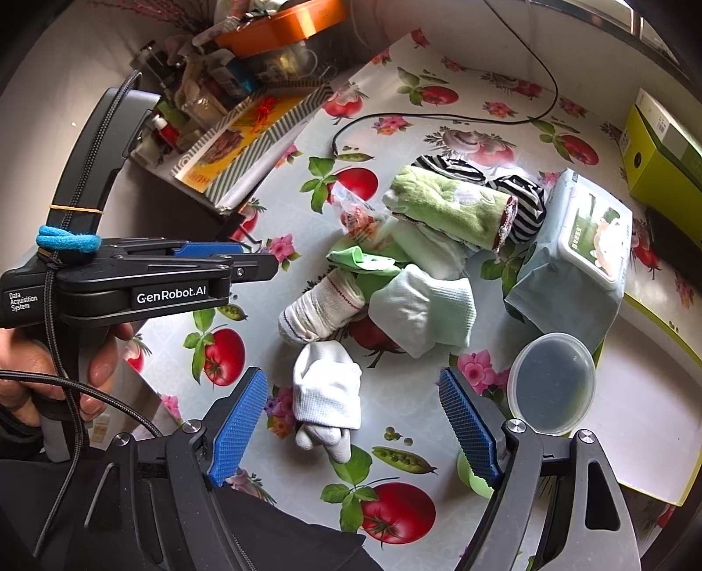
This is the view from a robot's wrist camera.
<question>Check whether the width of the white sock located at [325, 308] is under 0.094 metres. Reply YES or NO.</question>
<answer>YES</answer>
<question>The length of the white sock located at [325, 308] is what in m?</question>
<answer>0.078 metres</answer>
